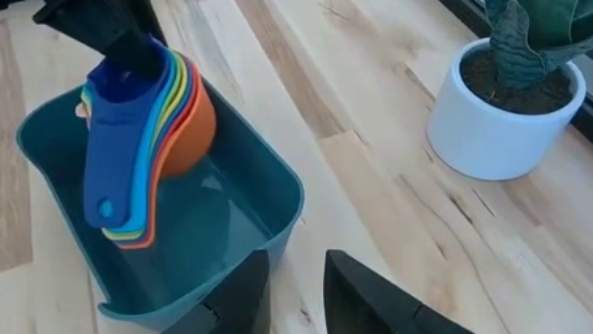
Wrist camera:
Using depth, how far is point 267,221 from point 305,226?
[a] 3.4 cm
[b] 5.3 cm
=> a
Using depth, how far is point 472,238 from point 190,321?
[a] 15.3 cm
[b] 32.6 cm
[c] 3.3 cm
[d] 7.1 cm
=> b
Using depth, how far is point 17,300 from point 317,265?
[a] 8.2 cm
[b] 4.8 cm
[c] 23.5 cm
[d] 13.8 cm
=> c
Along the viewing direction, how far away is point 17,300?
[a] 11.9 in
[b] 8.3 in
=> a
